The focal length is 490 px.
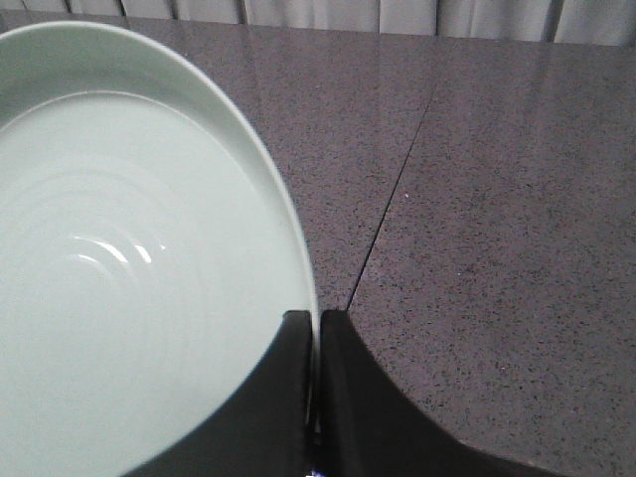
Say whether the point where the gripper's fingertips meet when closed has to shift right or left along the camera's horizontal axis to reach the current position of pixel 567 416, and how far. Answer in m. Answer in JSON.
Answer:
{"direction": "right", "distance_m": 0.159}

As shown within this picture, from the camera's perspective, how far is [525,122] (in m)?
0.570

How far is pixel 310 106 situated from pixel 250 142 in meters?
0.509

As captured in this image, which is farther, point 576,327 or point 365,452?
point 576,327

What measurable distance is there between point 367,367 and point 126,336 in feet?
0.310

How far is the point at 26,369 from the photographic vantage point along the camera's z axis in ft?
0.517

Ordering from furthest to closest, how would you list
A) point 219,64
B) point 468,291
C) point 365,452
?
point 219,64 > point 468,291 > point 365,452

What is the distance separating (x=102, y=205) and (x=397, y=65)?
0.625 metres

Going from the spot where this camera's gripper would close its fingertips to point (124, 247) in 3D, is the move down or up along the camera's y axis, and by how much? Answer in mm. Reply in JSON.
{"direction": "up", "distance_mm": 21}

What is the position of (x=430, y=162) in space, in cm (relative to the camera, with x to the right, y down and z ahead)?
(12.7, -6.2, 52.4)

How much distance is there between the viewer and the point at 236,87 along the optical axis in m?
0.700

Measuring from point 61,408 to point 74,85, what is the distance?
0.102 metres

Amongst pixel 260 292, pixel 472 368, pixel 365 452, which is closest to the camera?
pixel 365 452

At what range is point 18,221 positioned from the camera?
0.165 m

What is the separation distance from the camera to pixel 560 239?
0.422m

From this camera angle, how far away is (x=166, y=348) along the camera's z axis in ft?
0.498

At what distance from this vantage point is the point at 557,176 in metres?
0.490

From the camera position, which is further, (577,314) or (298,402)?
(577,314)

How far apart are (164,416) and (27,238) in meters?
0.074

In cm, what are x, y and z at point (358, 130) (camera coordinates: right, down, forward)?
(5.5, -10.7, 58.5)

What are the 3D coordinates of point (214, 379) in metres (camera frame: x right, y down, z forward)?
(-0.029, 0.047, 0.147)

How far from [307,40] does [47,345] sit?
0.740 m

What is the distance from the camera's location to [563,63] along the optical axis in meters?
0.681

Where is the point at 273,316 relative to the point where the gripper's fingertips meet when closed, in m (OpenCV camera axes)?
(-0.011, -0.002, 0.026)

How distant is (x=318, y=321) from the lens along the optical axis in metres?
0.108

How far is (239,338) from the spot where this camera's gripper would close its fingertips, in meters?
0.035

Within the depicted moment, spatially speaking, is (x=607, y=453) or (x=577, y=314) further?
(x=577, y=314)
